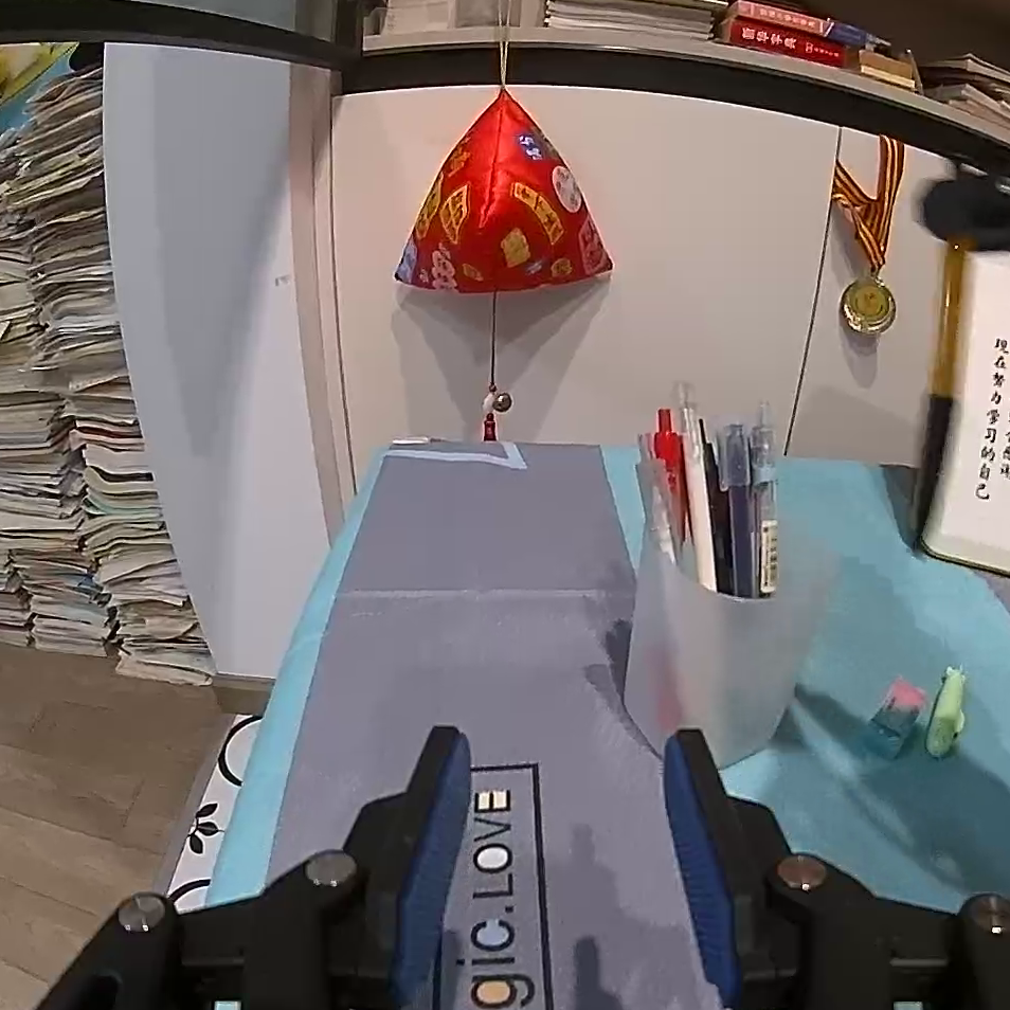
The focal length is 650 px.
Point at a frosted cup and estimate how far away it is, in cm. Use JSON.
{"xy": [716, 663], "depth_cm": 22.9}
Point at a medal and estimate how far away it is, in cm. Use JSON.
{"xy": [868, 305], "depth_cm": 61.8}
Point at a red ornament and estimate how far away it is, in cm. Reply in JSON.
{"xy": [504, 219], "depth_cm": 44.4}
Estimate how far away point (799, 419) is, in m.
0.719
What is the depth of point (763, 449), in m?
0.249
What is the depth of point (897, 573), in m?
0.397
